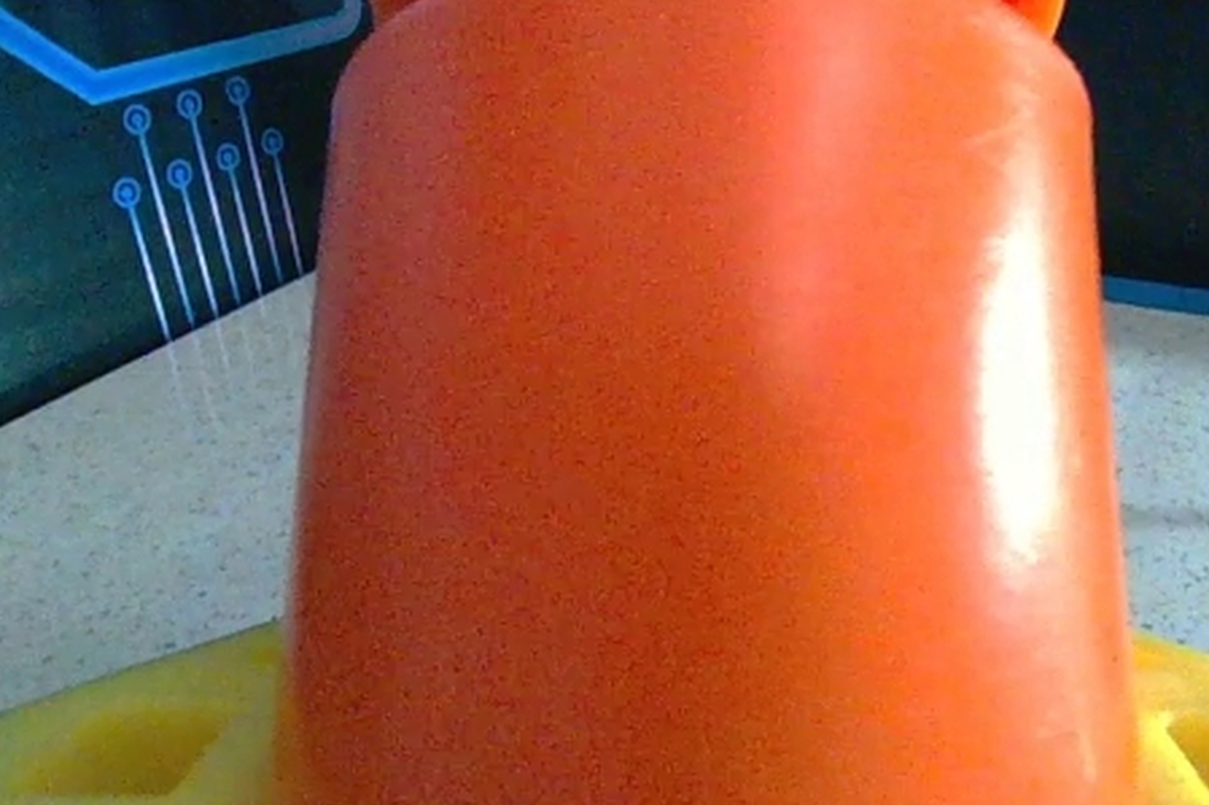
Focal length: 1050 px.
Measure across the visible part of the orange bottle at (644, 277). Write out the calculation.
True size ≈ 4.7 cm
Edge pixels: (321, 277), (1097, 277)
Size in pixels = 1097 − 321 = 776 px
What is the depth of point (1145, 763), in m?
0.061
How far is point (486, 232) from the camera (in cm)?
5.3
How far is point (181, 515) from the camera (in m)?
0.455
